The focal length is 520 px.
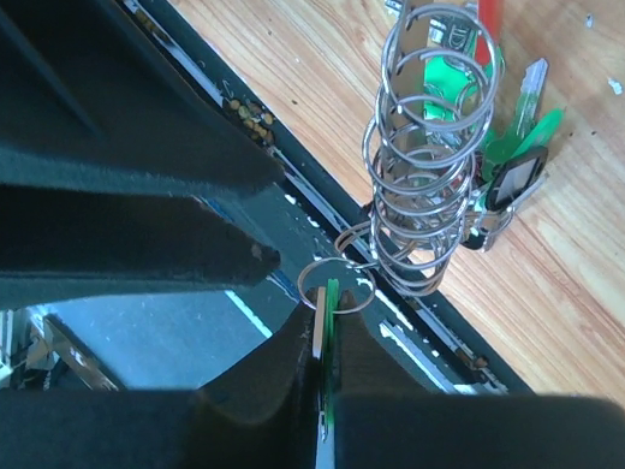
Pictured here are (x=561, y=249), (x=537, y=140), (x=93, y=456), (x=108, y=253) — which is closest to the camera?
(x=93, y=456)

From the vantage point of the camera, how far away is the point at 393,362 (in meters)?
0.089

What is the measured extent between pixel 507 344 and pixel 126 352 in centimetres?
46.4

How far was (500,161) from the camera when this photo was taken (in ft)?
0.706

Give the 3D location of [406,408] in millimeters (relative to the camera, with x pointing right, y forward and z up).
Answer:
(6, 32, -11)

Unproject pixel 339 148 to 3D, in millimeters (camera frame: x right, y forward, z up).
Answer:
(15, 279, 46)

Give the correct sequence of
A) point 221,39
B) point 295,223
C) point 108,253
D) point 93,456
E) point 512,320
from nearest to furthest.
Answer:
point 93,456 < point 108,253 < point 512,320 < point 221,39 < point 295,223

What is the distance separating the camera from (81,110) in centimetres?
10.9

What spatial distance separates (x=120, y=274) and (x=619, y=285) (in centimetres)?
20.5

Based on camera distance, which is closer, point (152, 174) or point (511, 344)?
point (152, 174)

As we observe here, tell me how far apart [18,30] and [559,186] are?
199 mm

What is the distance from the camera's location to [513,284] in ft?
0.831

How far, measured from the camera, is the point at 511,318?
264mm

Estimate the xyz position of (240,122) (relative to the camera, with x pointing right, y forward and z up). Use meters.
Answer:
(-0.045, 0.334, 0.072)

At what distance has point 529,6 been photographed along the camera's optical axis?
189 millimetres

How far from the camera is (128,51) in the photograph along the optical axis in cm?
12.3

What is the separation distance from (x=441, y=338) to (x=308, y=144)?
0.478 ft

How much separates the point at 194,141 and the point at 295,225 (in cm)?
22.2

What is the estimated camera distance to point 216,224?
0.455 ft

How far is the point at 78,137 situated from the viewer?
107mm

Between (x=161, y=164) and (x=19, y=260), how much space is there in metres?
0.051

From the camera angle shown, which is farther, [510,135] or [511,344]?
[511,344]

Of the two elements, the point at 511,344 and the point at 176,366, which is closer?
the point at 511,344
